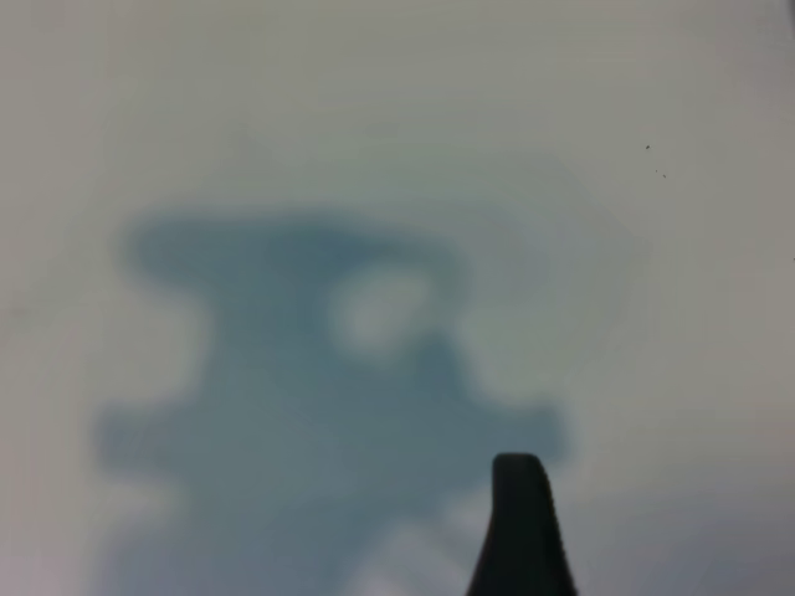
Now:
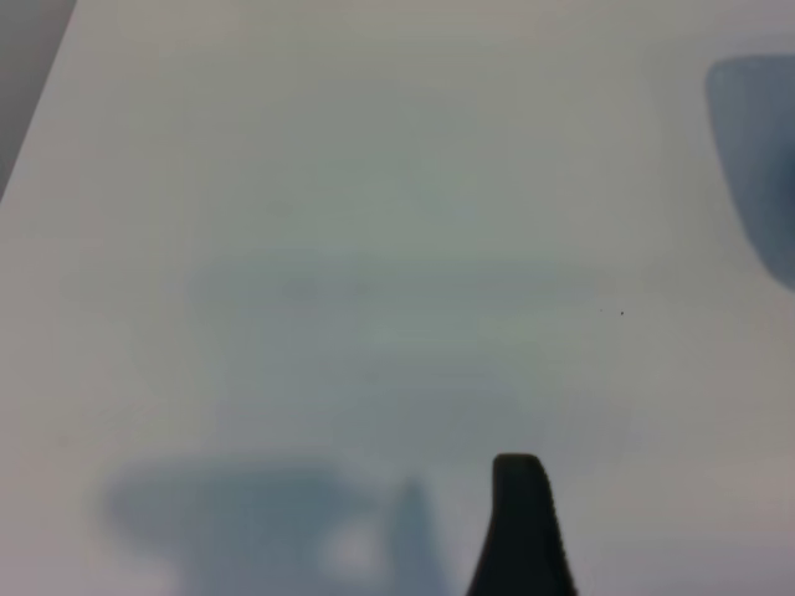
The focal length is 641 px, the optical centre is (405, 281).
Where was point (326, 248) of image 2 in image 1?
[303, 129]
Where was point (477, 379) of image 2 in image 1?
[486, 289]
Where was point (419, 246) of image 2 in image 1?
[416, 123]
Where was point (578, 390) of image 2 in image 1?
[602, 299]
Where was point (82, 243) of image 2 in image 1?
[10, 128]
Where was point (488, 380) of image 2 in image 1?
[499, 290]
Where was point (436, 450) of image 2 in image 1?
[439, 372]
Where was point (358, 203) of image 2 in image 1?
[340, 65]
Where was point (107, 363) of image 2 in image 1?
[59, 278]
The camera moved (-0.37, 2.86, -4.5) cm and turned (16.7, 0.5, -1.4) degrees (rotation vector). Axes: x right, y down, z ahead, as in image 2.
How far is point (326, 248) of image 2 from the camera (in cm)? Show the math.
Same point in image 1: (303, 129)
Lens distortion: small
Without the rotation = (303, 129) rotated by (-16.7, -0.5, 1.4) degrees = (301, 316)
Parallax in y = 316 - 248 = 68 px
Pixels from centre = 316 - 281 = 35 px
Depth = (focal length · move down - pixels from centre · move ahead) / parallax = (641 · 2.86 - 35 · (-4.5)) / 68 = (1833.26 - (-157.5)) / 68 = 1990.76 / 68 = 29.3 cm
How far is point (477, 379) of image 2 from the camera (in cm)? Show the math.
Same point in image 1: (486, 289)
Lens distortion: small
Without the rotation = (486, 289) rotated by (-16.7, -0.5, 1.4) degrees = (481, 484)
Parallax in y = 484 - 379 = 105 px
Pixels from centre = 484 - 281 = 203 px
Depth = (focal length · move down - pixels from centre · move ahead) / parallax = (641 · 2.86 - 203 · (-4.5)) / 105 = (1833.26 - (-913.5)) / 105 = 2746.76 / 105 = 26.2 cm
